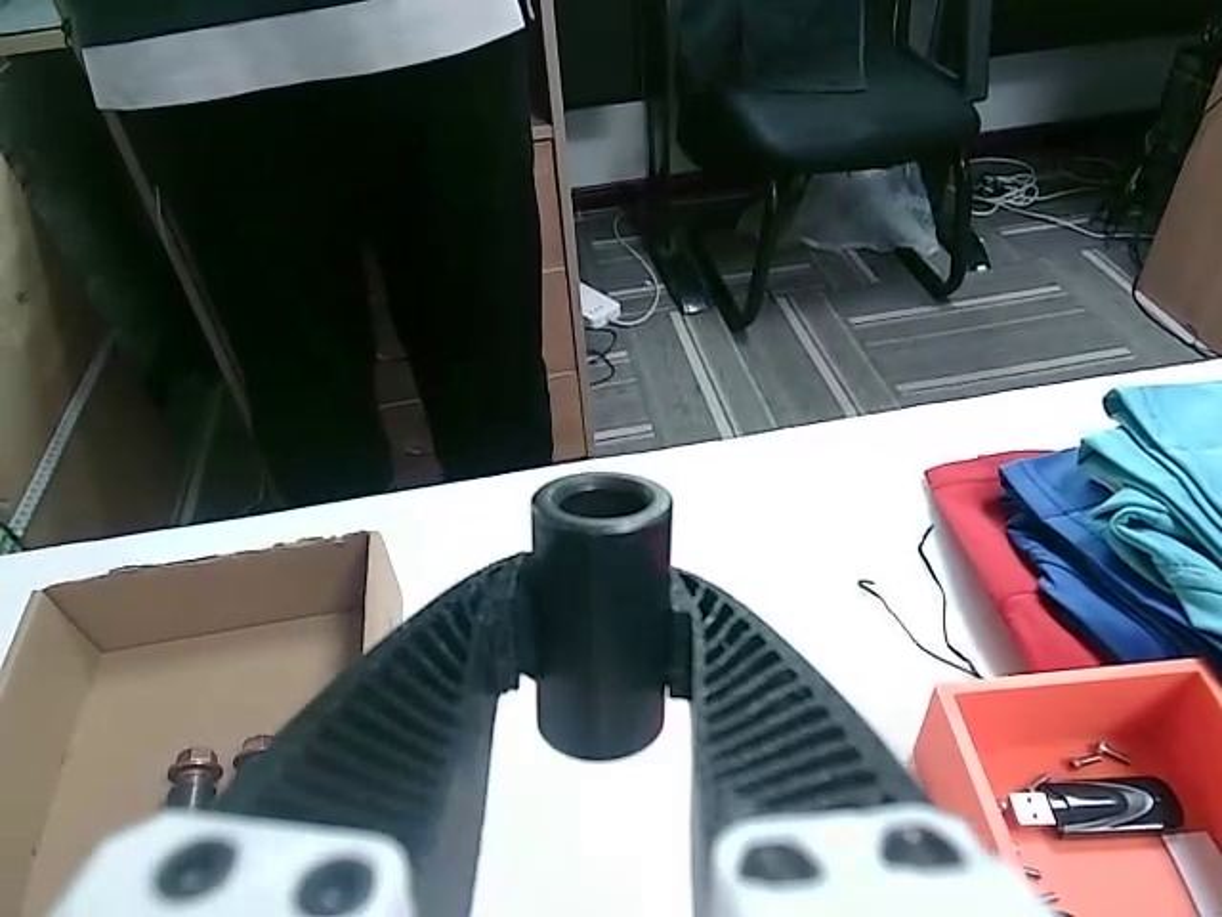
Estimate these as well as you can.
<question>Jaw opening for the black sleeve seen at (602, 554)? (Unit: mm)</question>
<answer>Approximately 21 mm.</answer>
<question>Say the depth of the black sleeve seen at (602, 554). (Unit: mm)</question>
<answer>Approximately 126 mm.</answer>
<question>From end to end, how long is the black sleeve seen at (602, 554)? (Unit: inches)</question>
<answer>Approximately 1.9 in.</answer>
